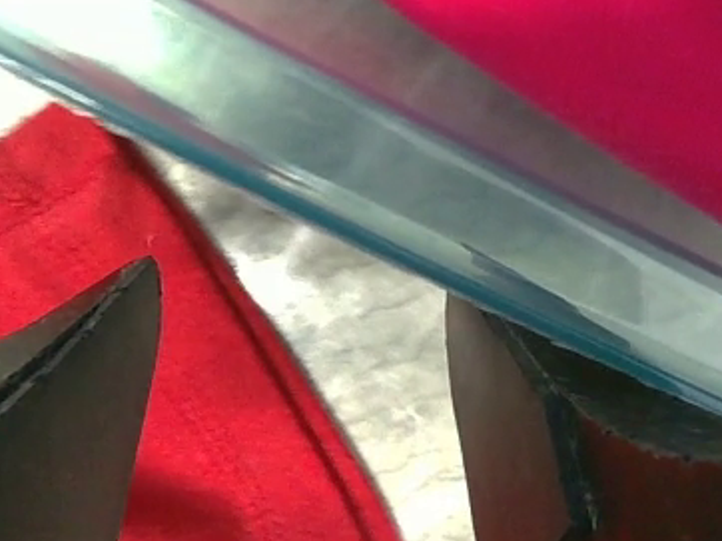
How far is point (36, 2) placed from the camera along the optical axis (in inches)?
5.62

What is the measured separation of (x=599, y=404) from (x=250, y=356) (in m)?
0.105

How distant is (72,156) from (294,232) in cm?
4.8

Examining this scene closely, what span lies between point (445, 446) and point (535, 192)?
64 mm

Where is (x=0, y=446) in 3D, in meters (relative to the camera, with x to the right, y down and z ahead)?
(-0.036, 0.017, 0.079)

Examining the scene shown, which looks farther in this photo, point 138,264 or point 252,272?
point 252,272

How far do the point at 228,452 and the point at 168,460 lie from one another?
1.4cm

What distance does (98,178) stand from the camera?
0.158 m

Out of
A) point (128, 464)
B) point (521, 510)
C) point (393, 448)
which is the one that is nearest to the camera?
point (521, 510)

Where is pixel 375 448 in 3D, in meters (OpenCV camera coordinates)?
(0.003, 0.041, 0.188)

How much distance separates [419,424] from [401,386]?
11 millimetres

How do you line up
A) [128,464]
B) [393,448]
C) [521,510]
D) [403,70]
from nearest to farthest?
[521,510], [128,464], [403,70], [393,448]

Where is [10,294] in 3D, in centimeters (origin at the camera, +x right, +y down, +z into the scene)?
(-7.6, 0.5, 16.8)

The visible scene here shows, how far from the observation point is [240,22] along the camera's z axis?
145 millimetres

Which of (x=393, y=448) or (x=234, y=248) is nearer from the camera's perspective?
(x=234, y=248)

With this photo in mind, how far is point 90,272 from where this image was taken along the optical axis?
16.6 centimetres

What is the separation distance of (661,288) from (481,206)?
4.3cm

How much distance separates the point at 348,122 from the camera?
154 mm

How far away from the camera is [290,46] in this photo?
0.147m

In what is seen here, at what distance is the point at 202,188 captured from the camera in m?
0.160

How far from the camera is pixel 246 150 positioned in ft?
0.512

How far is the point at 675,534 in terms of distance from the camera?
5.6 centimetres

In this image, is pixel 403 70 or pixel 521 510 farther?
pixel 403 70
